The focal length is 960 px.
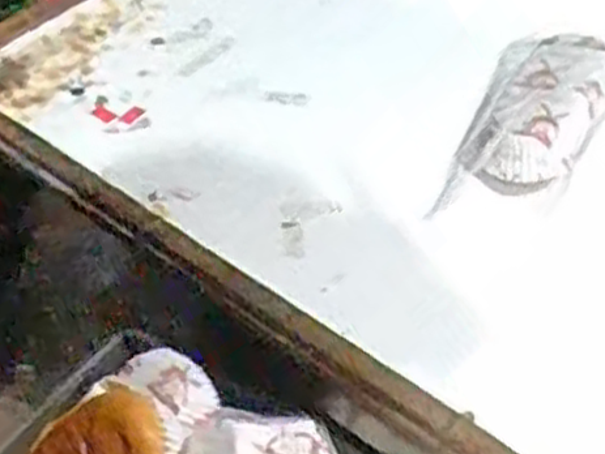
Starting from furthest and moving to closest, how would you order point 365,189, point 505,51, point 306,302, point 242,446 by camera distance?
point 505,51
point 365,189
point 306,302
point 242,446

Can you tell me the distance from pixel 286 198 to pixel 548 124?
17.2 cm

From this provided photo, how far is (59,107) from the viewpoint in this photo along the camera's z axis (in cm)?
72.5

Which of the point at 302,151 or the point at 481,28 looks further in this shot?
the point at 481,28

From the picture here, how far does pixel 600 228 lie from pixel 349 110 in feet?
0.64

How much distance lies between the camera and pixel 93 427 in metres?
0.51

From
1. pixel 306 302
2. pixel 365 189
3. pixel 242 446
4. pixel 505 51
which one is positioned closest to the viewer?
pixel 242 446

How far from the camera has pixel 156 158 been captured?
2.213 ft

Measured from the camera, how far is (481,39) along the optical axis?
30.01 inches

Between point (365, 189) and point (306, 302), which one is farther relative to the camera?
point (365, 189)

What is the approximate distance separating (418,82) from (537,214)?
0.507ft

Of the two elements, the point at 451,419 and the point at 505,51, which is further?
the point at 505,51

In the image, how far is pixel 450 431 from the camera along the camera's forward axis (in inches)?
20.16

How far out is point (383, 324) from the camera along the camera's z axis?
58.3 centimetres

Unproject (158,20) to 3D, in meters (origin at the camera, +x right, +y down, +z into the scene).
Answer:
(-0.120, -0.173, 0.796)

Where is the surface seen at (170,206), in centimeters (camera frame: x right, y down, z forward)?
(-8.8, -1.4, 63.4)

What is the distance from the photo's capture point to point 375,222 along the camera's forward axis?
635mm

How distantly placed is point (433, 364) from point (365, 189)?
0.452ft

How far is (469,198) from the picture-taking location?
64.2cm

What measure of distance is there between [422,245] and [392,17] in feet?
0.78

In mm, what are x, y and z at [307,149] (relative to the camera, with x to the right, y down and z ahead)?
(3, -54, 673)

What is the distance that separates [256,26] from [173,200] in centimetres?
21.0

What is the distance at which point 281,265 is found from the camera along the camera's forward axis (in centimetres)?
60.1
